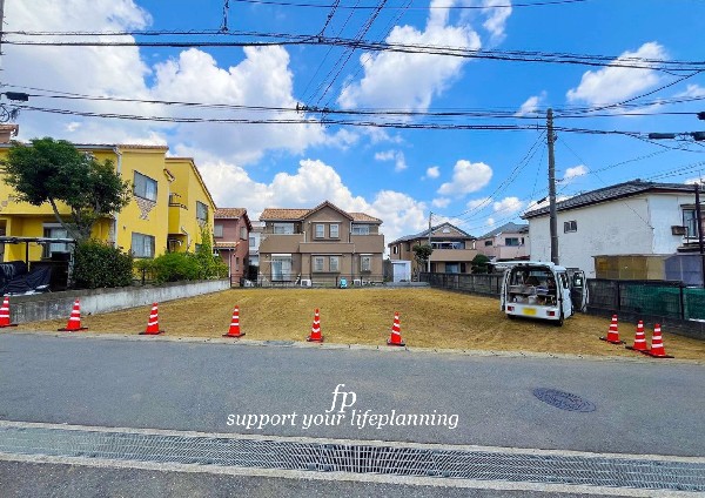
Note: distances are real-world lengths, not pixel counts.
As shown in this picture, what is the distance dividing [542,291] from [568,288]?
931 millimetres

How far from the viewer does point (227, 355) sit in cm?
659

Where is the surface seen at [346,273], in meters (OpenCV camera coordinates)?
(-0.59, 2.19, 31.47)

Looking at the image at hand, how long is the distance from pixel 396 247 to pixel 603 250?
33.8 m

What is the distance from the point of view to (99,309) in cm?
1152

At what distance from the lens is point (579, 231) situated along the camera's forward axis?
2180cm

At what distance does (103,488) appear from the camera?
258 centimetres

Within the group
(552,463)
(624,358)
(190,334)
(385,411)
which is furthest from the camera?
(190,334)

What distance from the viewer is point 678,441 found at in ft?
11.9

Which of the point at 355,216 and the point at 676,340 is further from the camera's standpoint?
the point at 355,216

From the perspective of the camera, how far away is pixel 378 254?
3231cm

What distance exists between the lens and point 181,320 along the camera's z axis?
10984mm

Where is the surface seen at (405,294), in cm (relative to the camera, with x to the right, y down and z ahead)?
(328, 277, 2119)

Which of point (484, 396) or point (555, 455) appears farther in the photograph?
point (484, 396)

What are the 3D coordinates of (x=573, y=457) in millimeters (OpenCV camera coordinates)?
(2072, 1951, 3234)

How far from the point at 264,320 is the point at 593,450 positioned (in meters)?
9.39

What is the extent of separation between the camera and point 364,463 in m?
3.03

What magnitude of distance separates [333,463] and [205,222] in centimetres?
2526

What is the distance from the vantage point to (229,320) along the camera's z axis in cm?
1111

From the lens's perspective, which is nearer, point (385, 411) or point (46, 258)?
point (385, 411)

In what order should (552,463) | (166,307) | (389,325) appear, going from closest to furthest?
(552,463)
(389,325)
(166,307)

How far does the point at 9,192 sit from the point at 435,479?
2042cm

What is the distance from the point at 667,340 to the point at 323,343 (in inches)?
354
